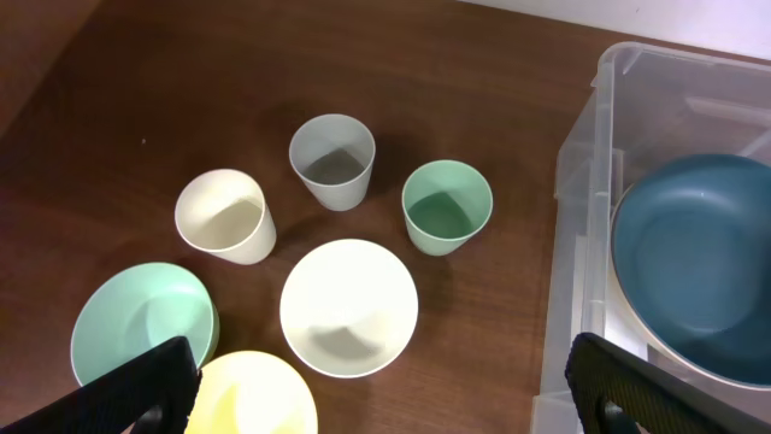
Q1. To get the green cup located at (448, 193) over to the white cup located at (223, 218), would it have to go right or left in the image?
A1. left

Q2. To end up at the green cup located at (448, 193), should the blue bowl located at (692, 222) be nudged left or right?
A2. left

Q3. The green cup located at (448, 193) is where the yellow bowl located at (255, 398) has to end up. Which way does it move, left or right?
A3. right

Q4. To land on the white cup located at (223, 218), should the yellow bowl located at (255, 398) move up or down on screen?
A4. up

